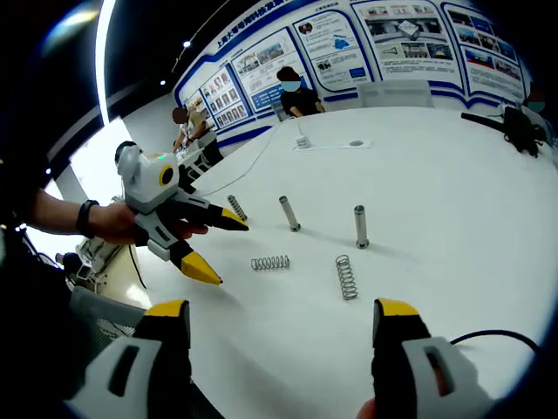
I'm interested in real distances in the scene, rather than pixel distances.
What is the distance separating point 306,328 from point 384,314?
10.4cm

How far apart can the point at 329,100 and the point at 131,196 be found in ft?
7.73

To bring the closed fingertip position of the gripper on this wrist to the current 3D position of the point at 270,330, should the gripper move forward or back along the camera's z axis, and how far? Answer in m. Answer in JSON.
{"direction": "forward", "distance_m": 0.044}

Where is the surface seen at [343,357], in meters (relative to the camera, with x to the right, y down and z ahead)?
(0.054, 0.126, 0.122)

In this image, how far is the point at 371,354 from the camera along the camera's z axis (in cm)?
11.3

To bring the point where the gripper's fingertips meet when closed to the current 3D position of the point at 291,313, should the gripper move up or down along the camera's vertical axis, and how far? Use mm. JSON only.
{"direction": "down", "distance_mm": 42}

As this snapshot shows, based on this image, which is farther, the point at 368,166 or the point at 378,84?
the point at 378,84

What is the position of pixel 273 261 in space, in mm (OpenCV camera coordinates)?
(-12, 61, 244)

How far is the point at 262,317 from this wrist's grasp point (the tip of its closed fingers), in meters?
0.08

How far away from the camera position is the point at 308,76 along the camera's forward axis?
5.839 feet

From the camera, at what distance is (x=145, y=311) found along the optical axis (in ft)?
0.75

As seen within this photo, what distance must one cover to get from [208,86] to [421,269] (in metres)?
4.01

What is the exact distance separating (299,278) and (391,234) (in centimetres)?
12.9

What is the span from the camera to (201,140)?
2.22 metres

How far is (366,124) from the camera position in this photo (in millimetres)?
565

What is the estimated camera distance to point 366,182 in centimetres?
30.3

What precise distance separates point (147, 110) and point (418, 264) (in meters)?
5.45

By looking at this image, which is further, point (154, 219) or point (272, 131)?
point (272, 131)

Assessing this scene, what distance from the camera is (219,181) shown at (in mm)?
623

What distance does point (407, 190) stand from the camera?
0.812 ft

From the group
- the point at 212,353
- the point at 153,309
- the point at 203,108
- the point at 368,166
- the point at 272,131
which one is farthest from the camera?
the point at 203,108

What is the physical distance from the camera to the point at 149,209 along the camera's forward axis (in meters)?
0.18

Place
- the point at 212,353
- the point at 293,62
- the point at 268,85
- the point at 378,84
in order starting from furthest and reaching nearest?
the point at 268,85 > the point at 293,62 > the point at 378,84 > the point at 212,353

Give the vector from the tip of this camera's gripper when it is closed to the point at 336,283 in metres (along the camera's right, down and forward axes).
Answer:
(0.056, 0.012, 0.061)

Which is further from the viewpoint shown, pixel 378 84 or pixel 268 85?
pixel 268 85

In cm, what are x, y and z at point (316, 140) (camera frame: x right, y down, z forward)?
(11.6, -25.3, 57.4)

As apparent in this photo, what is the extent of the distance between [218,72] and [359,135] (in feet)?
10.79
